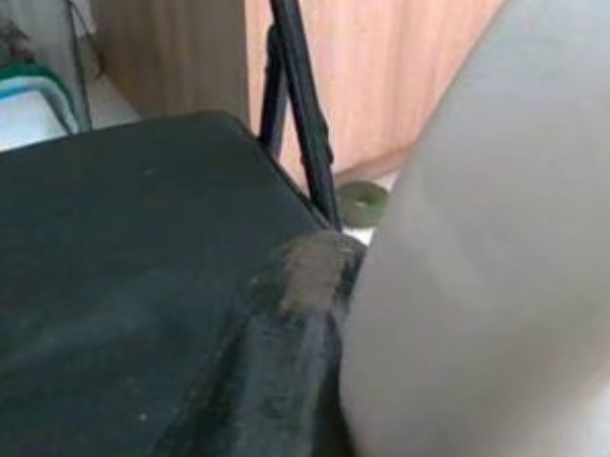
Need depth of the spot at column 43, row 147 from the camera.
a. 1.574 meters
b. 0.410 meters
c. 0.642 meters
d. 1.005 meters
c.

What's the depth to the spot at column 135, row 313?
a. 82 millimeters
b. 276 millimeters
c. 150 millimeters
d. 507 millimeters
d.

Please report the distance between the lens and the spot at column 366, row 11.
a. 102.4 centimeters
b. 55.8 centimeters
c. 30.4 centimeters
a.

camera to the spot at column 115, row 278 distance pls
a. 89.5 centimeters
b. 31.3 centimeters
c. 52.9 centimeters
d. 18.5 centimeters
c.

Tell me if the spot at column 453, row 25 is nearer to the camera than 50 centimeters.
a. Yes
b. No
b.

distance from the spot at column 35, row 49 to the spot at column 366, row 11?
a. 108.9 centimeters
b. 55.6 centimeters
b.

